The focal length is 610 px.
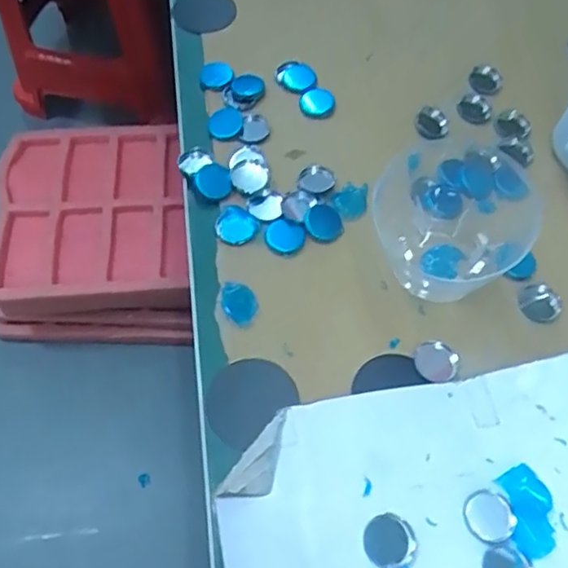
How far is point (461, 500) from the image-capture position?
234mm

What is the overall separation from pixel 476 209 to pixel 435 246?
0.109 feet

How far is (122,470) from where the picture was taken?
100.2 cm

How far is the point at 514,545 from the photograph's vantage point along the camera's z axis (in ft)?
0.750

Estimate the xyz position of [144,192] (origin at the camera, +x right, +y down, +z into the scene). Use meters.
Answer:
(-0.221, -0.145, 0.967)

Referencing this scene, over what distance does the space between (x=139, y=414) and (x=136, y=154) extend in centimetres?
42.9

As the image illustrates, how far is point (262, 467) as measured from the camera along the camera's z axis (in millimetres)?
230

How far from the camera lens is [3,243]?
36.73 inches

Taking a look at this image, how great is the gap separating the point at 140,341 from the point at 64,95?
52.0 cm

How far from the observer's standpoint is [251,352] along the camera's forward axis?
10.31 inches

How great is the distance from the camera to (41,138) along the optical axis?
99.6 cm

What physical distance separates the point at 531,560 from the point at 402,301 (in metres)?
0.114

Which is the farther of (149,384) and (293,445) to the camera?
(149,384)

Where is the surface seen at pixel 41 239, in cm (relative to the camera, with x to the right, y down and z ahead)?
(-37.4, -6.9, 94.1)

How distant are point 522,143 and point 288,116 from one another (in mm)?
126

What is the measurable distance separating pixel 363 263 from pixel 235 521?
126 millimetres

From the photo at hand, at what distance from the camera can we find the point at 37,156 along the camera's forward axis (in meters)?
0.990

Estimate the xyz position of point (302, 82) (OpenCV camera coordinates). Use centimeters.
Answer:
(1.0, -10.9, 33.1)

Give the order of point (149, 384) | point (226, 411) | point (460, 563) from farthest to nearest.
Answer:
point (149, 384), point (226, 411), point (460, 563)

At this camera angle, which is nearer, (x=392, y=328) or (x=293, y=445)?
(x=293, y=445)

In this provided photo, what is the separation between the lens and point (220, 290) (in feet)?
0.899

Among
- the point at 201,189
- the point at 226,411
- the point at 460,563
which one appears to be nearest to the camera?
the point at 460,563

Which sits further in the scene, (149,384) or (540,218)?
(149,384)
